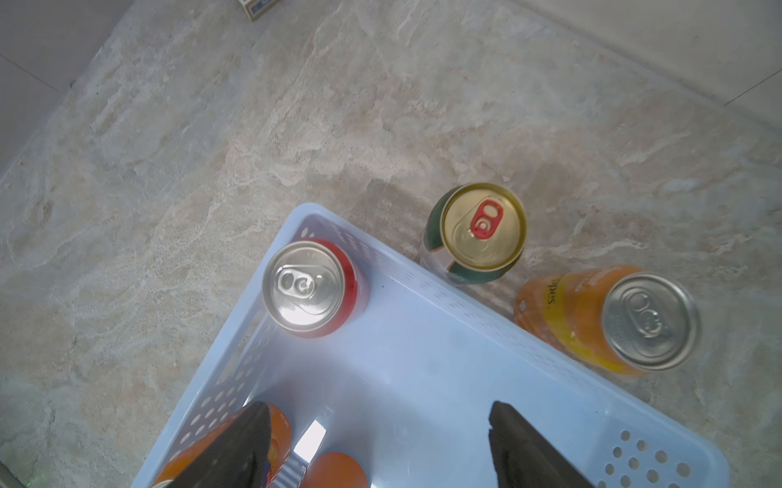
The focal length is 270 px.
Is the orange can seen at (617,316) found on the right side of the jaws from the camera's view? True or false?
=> True.
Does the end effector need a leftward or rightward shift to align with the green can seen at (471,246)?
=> right
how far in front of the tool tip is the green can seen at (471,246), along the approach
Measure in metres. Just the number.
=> 0.098
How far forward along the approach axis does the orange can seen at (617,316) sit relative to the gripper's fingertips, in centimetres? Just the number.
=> 7.1
